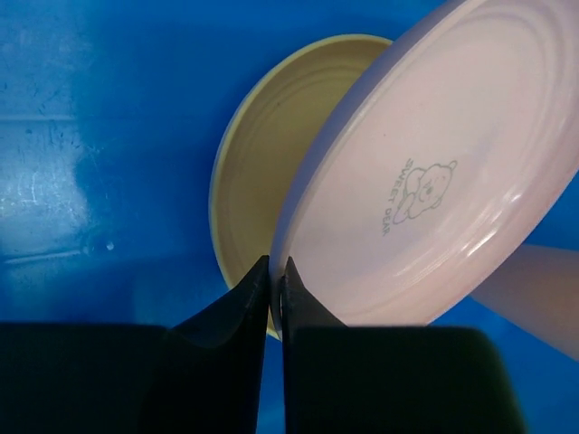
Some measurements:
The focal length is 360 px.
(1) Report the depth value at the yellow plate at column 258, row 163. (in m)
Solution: 0.208
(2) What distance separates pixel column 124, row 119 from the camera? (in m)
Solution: 0.190
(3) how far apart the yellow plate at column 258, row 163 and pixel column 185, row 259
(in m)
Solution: 0.075
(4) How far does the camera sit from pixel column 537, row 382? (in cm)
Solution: 31.7
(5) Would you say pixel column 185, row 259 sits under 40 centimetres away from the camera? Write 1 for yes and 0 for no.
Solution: 1
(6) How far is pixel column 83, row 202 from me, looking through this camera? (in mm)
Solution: 189
